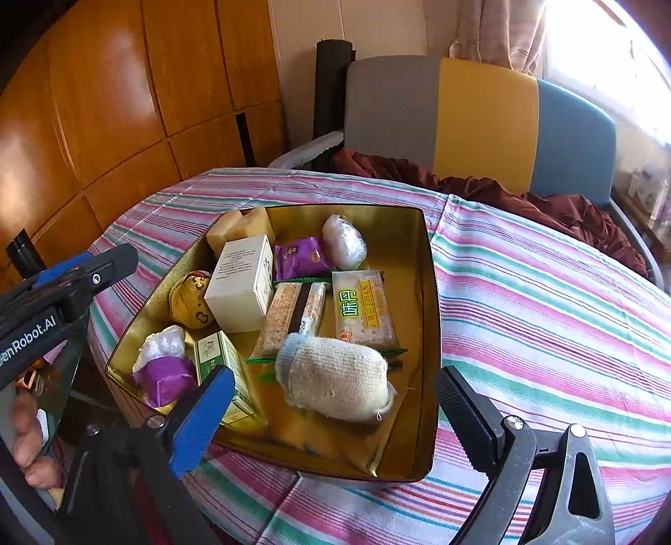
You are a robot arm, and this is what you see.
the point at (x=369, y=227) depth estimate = 313 millimetres.
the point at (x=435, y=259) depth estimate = 294 millimetres.
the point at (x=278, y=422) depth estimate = 181 millimetres.
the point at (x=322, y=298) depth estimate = 246 millimetres.
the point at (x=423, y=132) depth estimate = 761 millimetres.
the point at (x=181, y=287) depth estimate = 229 millimetres.
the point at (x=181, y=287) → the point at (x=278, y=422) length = 161 millimetres.
